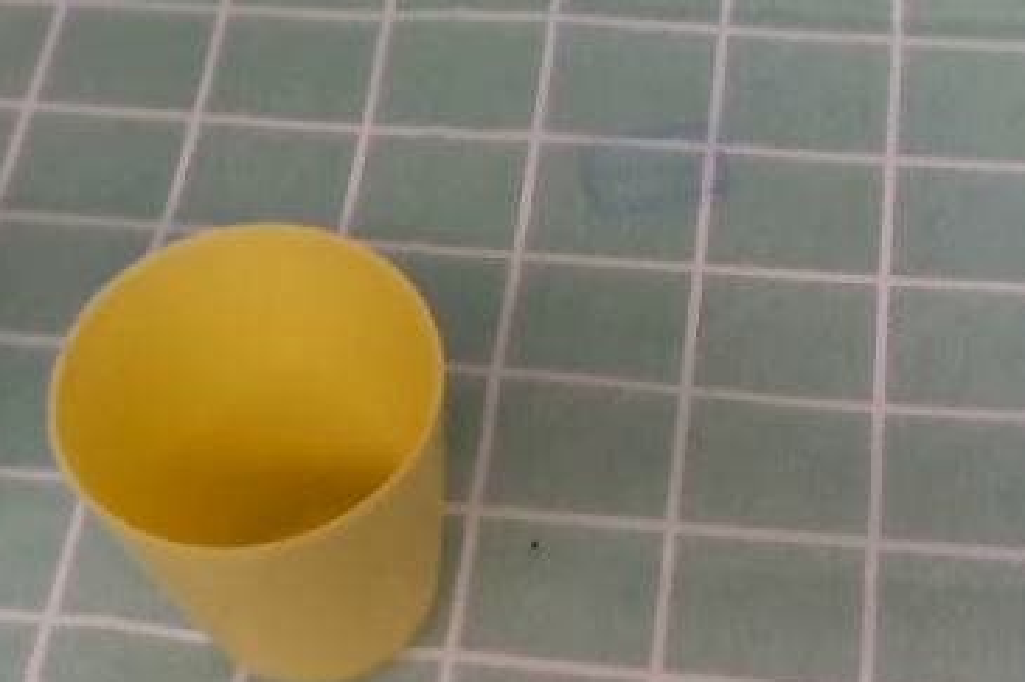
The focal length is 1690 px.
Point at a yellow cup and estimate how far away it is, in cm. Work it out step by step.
Pixel: (245, 399)
Endpoints: (247, 225), (247, 669)
Span in the image = 669 − 225 = 444 px
Real span ≈ 9.9 cm
Depth = focal length × real span / span in the image = 1690 × 9.9 / 444 = 37.7 cm
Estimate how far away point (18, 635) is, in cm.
40.8
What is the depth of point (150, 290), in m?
0.35
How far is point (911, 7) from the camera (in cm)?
49.7
